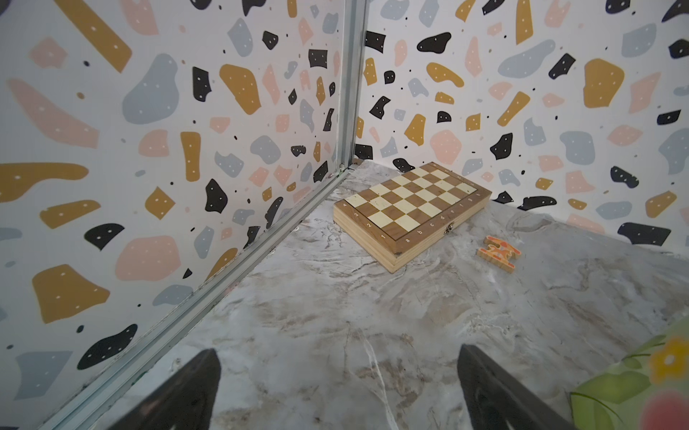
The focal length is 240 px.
Query: So how far is the surface at (75, 290) from the wooden chessboard located at (410, 208)?
Result: 14.5 in.
Query: Distance from camera: which is greater, the surface at (173, 354) or the wooden chessboard located at (410, 208)?
Result: The wooden chessboard located at (410, 208).
Query: Judging by depth only, is the surface at (405, 71) nearer to the viewer than the surface at (481, 343)?
Result: No.
Query: Can you measure the surface at (327, 381) to the surface at (173, 354)?
Result: 5.6 in.
Query: Depth of the surface at (75, 290) from the viewer?
Result: 8.1 in.
Query: which of the surface at (327, 381) and the surface at (476, 208) does the camera see from farther away
Result: The surface at (476, 208).
Query: Give me the range from the camera to the surface at (354, 237).
Result: 13.2 in.
